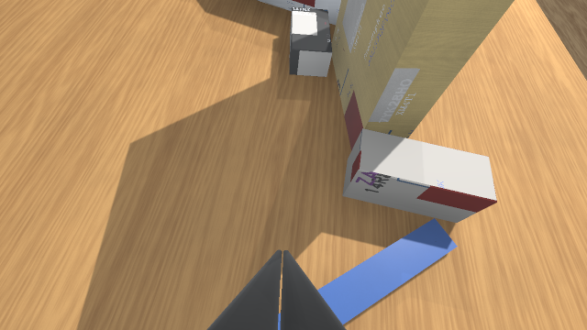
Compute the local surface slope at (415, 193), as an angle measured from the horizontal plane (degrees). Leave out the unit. 90
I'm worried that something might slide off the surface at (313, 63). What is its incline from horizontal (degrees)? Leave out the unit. 90
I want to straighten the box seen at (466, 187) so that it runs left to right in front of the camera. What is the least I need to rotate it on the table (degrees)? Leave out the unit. 13
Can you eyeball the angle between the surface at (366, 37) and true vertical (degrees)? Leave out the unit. 0
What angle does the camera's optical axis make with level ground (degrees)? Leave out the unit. 60
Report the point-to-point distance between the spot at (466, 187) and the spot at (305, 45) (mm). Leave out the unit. 186
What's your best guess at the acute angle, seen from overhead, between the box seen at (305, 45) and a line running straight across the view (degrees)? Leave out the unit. 90
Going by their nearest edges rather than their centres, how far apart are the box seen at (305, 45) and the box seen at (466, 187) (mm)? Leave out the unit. 102
